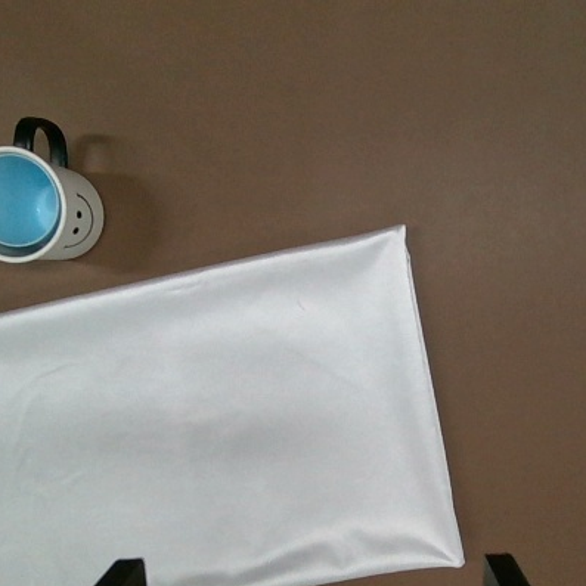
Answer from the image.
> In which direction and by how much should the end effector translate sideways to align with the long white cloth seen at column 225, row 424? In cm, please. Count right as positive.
-11.7
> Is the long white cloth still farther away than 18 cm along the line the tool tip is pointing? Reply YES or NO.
YES
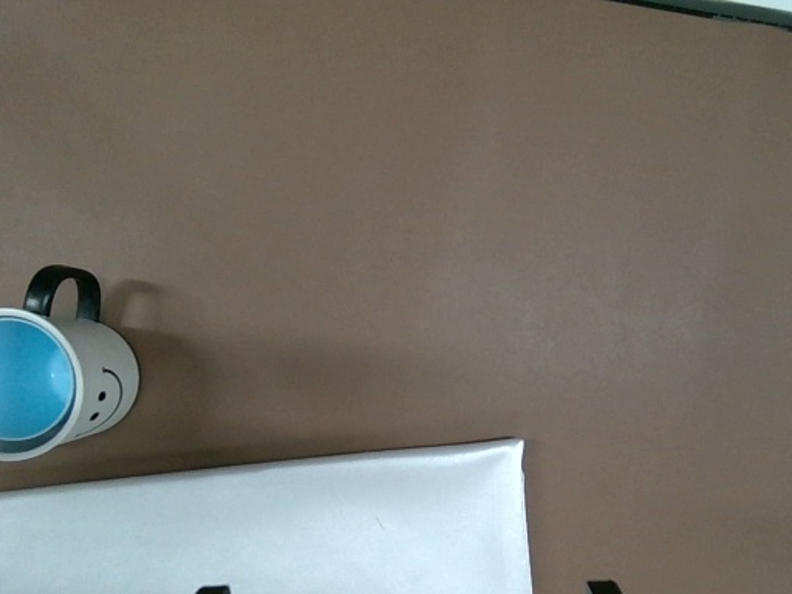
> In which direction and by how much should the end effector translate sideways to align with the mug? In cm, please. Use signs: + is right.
-26.9
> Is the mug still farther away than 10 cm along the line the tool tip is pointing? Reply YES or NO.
YES
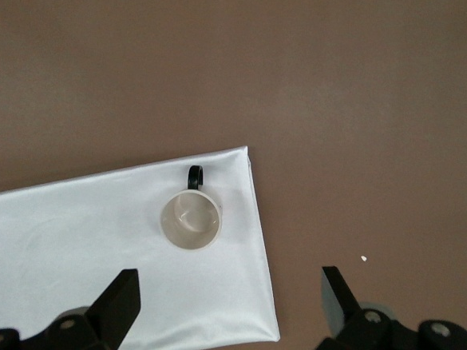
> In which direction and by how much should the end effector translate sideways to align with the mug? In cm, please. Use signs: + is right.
-9.1
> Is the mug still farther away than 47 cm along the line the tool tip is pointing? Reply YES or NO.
NO
